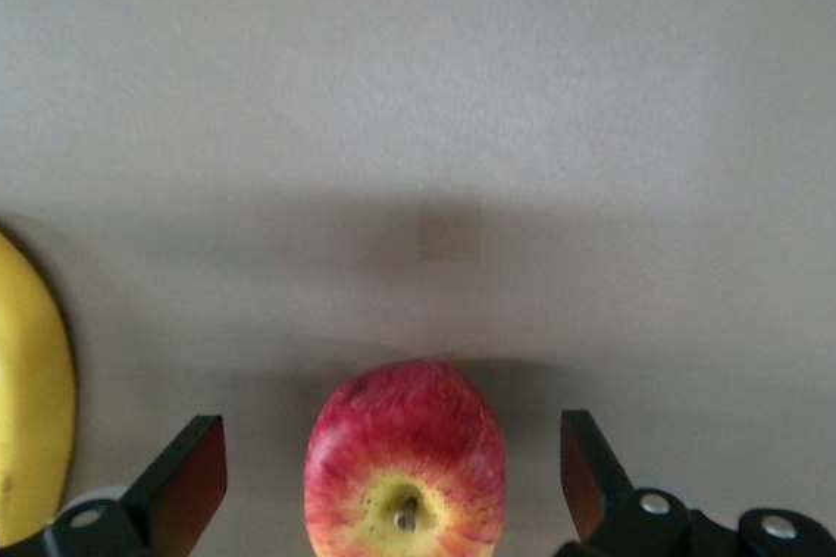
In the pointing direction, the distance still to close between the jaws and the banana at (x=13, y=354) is 3.7 cm.
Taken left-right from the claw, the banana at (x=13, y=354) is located 13.8 cm left.
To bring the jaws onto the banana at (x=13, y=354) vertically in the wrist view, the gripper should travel 0.8 cm up.
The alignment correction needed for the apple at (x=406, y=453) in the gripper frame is 0.2 cm right and 1.2 cm down.
